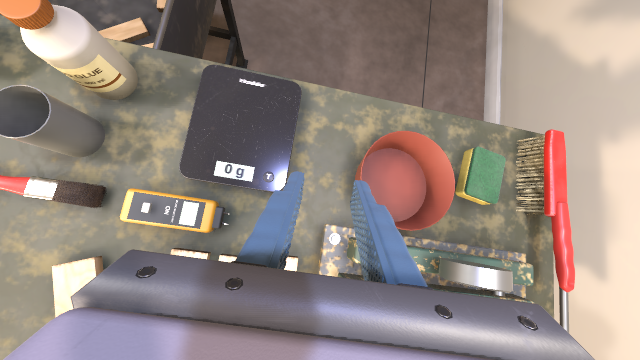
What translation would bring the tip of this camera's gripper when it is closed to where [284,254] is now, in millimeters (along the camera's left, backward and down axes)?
(22, 98, 25)

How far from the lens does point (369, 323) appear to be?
62 millimetres

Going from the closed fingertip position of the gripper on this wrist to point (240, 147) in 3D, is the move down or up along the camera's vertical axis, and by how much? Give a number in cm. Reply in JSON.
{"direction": "up", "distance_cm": 6.1}

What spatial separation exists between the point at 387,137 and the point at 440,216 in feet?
0.50

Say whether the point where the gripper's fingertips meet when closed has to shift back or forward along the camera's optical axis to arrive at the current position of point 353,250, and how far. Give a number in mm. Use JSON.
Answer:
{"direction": "forward", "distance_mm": 164}

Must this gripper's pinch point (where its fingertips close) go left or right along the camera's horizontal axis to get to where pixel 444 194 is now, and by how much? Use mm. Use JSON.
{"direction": "right", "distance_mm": 203}

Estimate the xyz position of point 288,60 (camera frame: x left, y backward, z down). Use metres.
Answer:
(0.168, -1.324, -0.636)

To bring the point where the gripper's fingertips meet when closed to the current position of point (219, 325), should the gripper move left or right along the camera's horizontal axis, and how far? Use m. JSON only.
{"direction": "left", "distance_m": 0.029}

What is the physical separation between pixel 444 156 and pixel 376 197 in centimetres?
13.1

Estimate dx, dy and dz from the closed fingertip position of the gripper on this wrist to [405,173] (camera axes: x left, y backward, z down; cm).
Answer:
(-15.3, -25.4, -2.0)

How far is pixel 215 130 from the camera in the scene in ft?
1.33

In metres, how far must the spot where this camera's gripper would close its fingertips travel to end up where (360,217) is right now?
0.06

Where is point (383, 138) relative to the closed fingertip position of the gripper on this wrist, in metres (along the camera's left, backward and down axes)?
(-0.097, -0.196, -0.075)

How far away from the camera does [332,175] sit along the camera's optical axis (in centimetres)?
44.3

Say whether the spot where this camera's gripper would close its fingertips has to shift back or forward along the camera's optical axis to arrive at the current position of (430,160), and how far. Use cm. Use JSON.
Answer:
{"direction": "forward", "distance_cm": 23.3}

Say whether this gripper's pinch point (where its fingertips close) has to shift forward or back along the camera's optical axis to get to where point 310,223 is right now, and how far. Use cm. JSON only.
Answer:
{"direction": "forward", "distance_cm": 21.6}

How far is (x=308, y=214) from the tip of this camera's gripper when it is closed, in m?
0.23

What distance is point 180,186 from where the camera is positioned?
40.2 centimetres

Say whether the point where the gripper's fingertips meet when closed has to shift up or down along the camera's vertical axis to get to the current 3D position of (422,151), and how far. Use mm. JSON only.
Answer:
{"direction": "up", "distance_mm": 59}

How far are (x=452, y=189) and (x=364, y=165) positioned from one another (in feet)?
0.49
